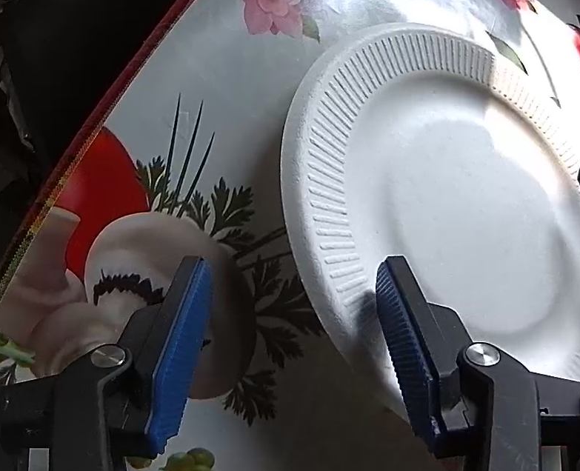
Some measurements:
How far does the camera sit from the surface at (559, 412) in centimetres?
~7 cm
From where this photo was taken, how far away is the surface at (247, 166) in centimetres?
~15 cm
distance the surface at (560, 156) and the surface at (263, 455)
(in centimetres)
~18 cm
